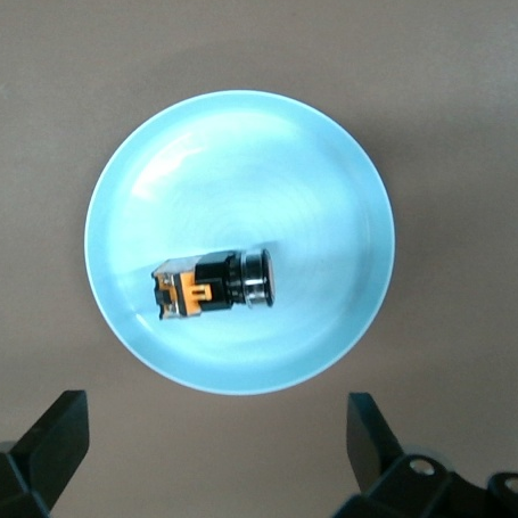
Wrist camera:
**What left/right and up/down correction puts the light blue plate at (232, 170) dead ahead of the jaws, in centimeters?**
Right 0.3 cm and up 10.1 cm.

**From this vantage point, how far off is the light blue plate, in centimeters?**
Around 26.7 cm.

